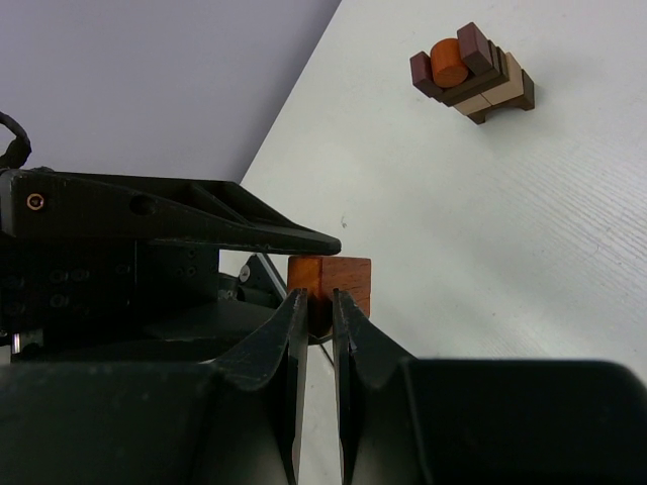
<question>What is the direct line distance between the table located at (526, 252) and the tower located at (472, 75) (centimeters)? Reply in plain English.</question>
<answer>Taking depth into account, the table located at (526, 252) and the tower located at (472, 75) are 17 cm apart.</answer>
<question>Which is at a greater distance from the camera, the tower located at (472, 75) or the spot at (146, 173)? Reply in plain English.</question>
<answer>Between the tower located at (472, 75) and the spot at (146, 173), the more distant from the lens is the spot at (146, 173).</answer>
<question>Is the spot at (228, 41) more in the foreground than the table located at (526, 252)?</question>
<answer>nope</answer>
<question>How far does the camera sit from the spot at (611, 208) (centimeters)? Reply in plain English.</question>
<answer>Judging by eye, the spot at (611, 208) is 33 cm from the camera.</answer>
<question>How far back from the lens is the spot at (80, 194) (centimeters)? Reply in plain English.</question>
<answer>The range from the camera to the spot at (80, 194) is 14 cm.</answer>
